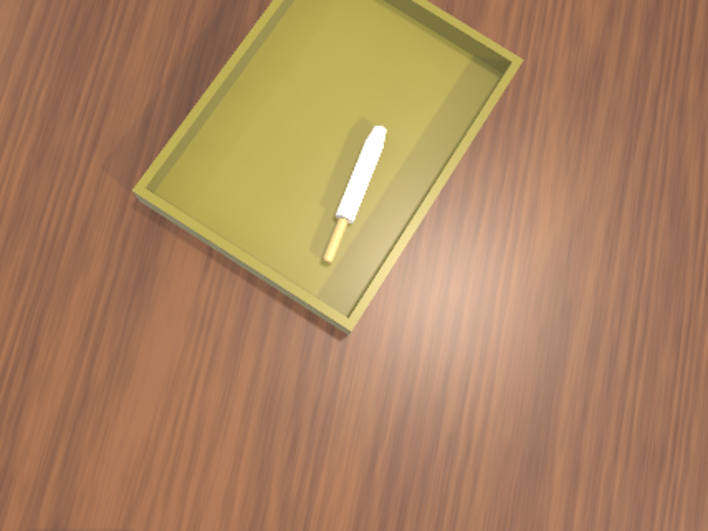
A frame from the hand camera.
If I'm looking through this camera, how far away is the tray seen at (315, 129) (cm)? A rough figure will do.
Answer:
I'd estimate 27 cm.
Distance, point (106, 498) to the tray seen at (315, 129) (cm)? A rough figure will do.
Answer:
Somewhere around 16 cm.
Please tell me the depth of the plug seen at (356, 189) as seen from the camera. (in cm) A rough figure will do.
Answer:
It's about 26 cm away.
